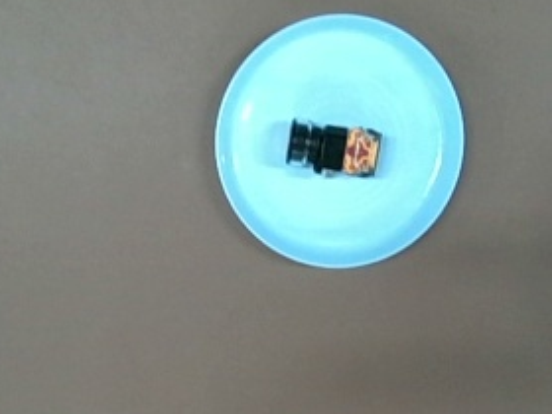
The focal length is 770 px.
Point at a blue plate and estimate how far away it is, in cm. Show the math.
Location: (345, 71)
Edges: (339, 14), (339, 267)
Apparent span = 267 - 14 = 253 px
Real span ~ 18.5 cm
Depth = focal length * real span / apparent span = 770 * 18.5 / 253 = 56.3 cm
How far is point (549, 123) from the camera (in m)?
0.58
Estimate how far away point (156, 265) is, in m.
0.61
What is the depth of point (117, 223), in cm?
60.1
